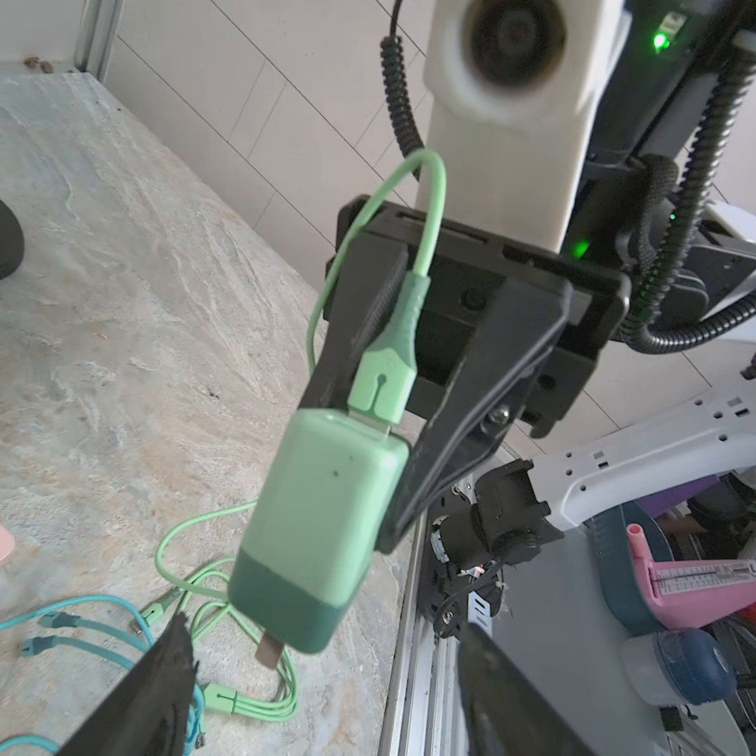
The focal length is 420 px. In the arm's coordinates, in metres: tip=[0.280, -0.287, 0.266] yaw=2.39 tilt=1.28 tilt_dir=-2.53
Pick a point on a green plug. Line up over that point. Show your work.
Green plug: at (384, 379)
Where the gripper would land: (312, 642)
Error right in the picture ≈ -0.003 m
Error up in the picture ≈ 0.049 m
Picture right, in the arm's axes = (cos(yaw), sin(yaw)) = (cos(2.39), sin(2.39)) = (-0.731, 0.683)
Picture up, in the arm's axes = (-sin(yaw), cos(yaw)) = (-0.683, -0.731)
Move = error right * picture right + error up * picture up = -0.003 * (-0.731, 0.683) + 0.049 * (-0.683, -0.731) = (-0.031, -0.038) m
Target = tip + move = (0.280, -0.287) + (-0.031, -0.038) = (0.249, -0.325) m
Length of the move = sqrt((-0.031)^2 + (-0.038)^2) = 0.049 m
Lined up already (within 0.02 m)? 0.049 >= 0.02, so no
